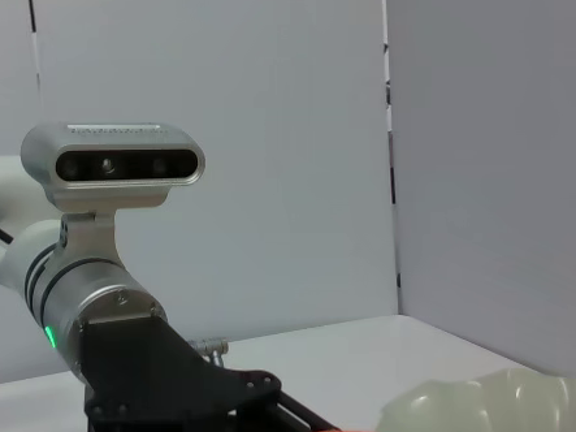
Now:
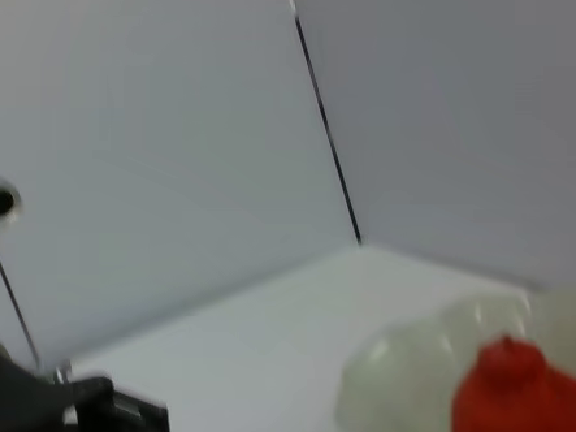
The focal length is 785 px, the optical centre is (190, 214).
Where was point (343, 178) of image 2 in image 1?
[398, 250]
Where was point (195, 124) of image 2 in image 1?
[272, 164]
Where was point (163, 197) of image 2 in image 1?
[225, 225]
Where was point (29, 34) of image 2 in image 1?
[143, 46]
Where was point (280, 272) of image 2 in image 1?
[318, 323]
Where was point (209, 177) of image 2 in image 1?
[273, 217]
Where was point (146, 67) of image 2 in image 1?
[240, 101]
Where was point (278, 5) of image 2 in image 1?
[375, 75]
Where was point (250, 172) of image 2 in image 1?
[311, 222]
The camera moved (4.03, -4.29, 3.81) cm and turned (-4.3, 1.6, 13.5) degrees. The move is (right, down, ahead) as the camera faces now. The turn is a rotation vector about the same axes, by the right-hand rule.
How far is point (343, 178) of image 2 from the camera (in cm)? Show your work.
In image 1: (398, 250)
Lens distortion: small
Corrected for the turn = (398, 250) rotated by (4.3, -1.6, -13.5) degrees = (371, 145)
Disparity in y = 145 - 178 = -33 px
Pixels from centre = 145 - 214 = -69 px
Depth = (focal length · move down - pixels from centre · move ahead) / disparity = (785 · (-4.29) - (-69) · 3.81) / (-33) = (-3367.65 - (-262.89)) / (-33) = -3104.76 / (-33) = 94.1 cm
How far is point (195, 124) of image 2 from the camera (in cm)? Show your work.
In image 1: (272, 164)
Lens distortion: small
Corrected for the turn = (272, 164) rotated by (4.3, -1.6, -13.5) degrees = (230, 90)
Disparity in x = 230 - 195 = 35 px
Pixels from centre = 230 - 190 = 40 px
Depth = (focal length · move right - pixels from centre · move ahead) / disparity = (785 · 4.03 - 40 · 3.81) / 35 = (3163.55 - 152.4) / 35 = 3011.15 / 35 = 86.0 cm
